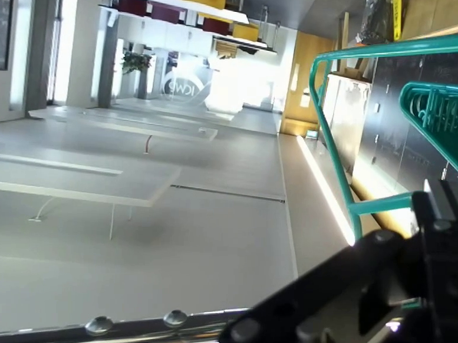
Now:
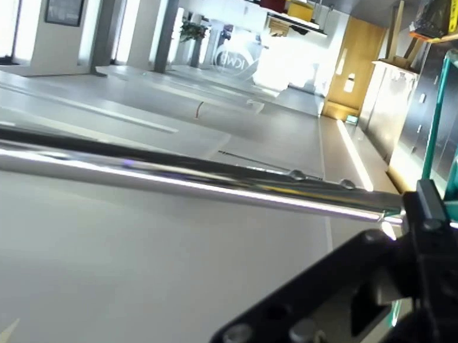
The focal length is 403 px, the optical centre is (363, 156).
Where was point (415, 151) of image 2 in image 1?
[375, 160]
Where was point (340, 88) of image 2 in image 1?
[296, 104]
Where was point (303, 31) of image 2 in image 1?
[252, 51]
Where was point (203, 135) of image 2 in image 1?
[152, 172]
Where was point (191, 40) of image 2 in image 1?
[135, 71]
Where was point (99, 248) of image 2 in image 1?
[41, 313]
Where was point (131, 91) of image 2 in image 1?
[71, 133]
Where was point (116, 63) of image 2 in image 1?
[54, 103]
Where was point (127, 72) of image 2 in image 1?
[66, 113]
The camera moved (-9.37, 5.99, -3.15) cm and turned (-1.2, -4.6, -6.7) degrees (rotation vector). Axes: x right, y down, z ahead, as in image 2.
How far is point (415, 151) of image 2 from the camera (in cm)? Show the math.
Same point in image 1: (375, 160)
Lens distortion: small
Corrected for the turn = (375, 160) rotated by (1.2, 4.6, 6.7) degrees = (407, 155)
Disparity in x = 407 − 415 = -8 px, too small to triangulate
Depth ≈ 525.3 cm
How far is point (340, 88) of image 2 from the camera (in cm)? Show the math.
Same point in image 1: (296, 104)
Lens distortion: small
Corrected for the turn = (296, 104) rotated by (1.2, 4.6, 6.7) degrees = (336, 90)
Disparity in x = 336 − 340 = -4 px, too small to triangulate
Depth ≈ 795.2 cm
